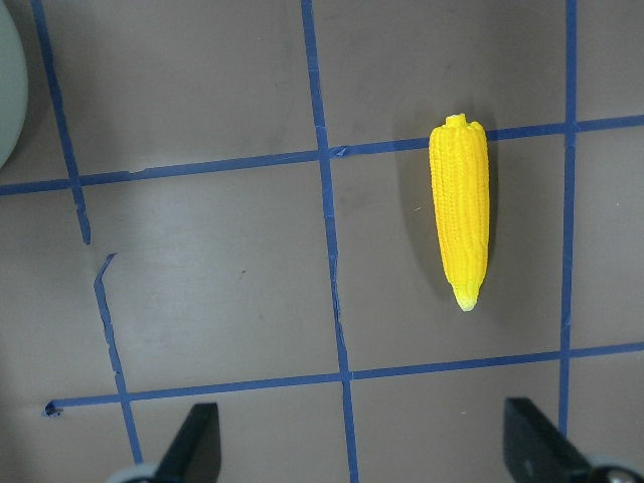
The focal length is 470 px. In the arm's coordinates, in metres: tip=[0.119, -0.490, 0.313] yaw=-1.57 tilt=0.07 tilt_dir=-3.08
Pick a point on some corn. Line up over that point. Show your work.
Corn: pixel (459, 163)
Going straight down, the gripper lands at: (337, 245)
Gap right in the image: about 0.106 m
Gap up in the image: about 0.080 m
Image right, in the arm's axes = (cos(yaw), sin(yaw)) = (cos(-1.57), sin(-1.57)) = (0.001, -1.000)
Image up, in the arm's axes = (-sin(yaw), cos(yaw)) = (1.000, 0.001)
Move = gap right * image right + gap up * image up = 0.106 * (0.001, -1.000) + 0.080 * (1.000, 0.001) = (0.080, -0.106) m
Target = tip + move = (0.119, -0.490) + (0.080, -0.106) = (0.199, -0.596) m
Distance to move = sqrt(0.080^2 + (-0.106)^2) = 0.133 m
Lined up to begin with (within 0.02 m)? 0.133 >= 0.02, so no
